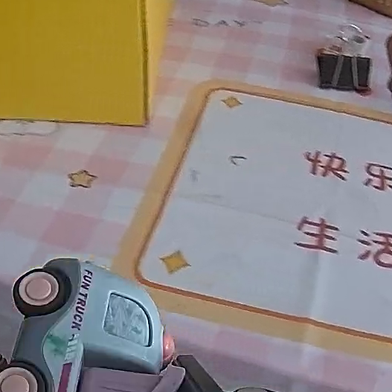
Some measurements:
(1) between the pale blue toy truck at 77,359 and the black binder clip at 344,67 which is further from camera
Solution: black binder clip
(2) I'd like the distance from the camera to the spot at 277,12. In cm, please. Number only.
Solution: 52.4
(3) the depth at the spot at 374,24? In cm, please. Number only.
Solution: 52.4
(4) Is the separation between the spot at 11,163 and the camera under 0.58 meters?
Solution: yes
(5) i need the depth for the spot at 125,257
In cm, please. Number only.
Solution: 28.7
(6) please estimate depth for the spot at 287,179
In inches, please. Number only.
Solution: 13.4
